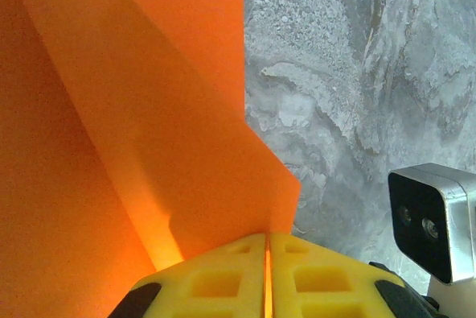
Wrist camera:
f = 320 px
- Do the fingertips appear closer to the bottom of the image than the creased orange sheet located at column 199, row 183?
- Yes.
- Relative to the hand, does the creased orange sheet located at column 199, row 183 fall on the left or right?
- Left.
